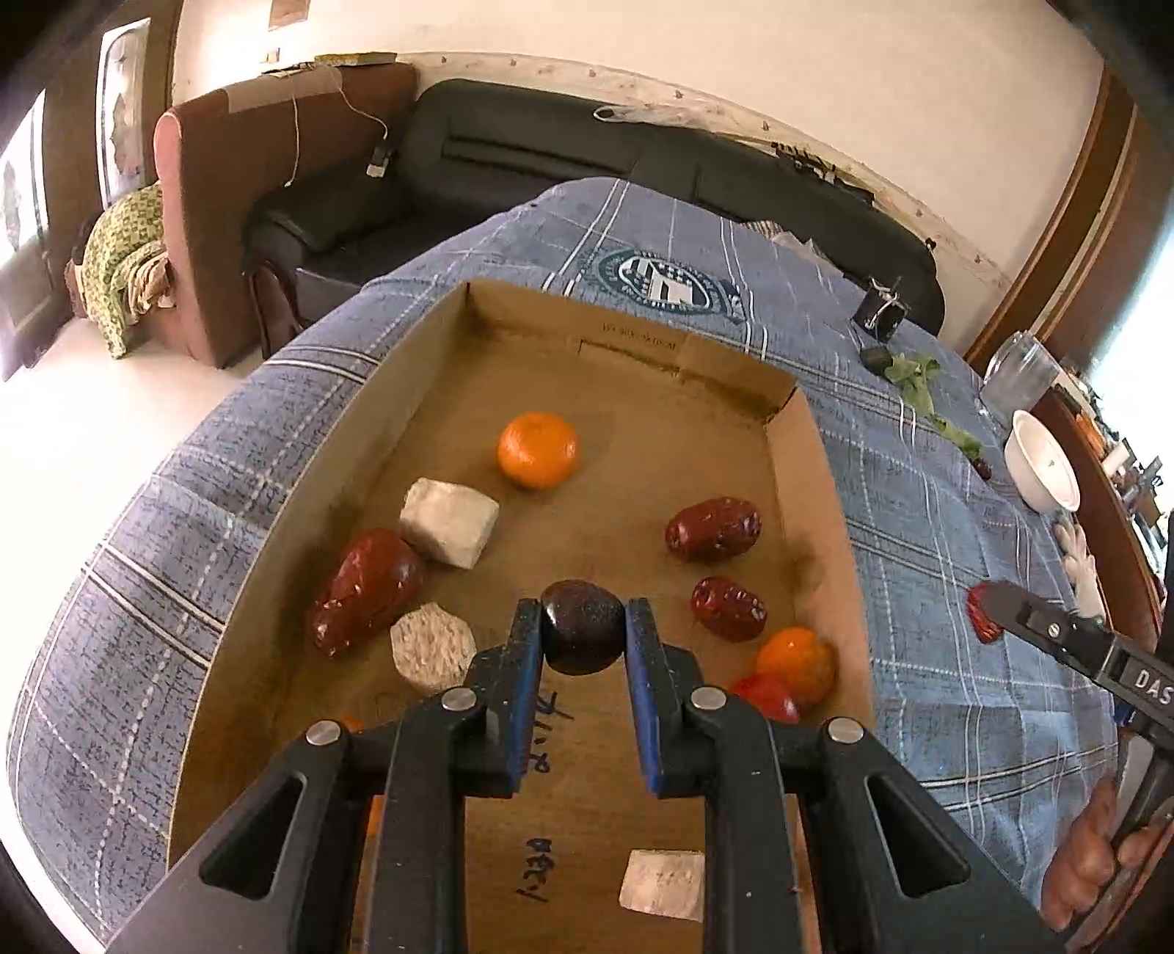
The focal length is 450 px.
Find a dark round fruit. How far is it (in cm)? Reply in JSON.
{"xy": [582, 627], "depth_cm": 11.3}
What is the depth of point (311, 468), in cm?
13.1
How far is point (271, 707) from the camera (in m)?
0.108
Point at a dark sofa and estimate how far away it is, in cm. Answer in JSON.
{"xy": [588, 162], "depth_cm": 104.8}
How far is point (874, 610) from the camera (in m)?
0.202
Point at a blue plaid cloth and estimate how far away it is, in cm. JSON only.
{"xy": [917, 528], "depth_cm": 25.2}
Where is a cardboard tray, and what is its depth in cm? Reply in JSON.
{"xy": [825, 514], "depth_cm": 19.1}
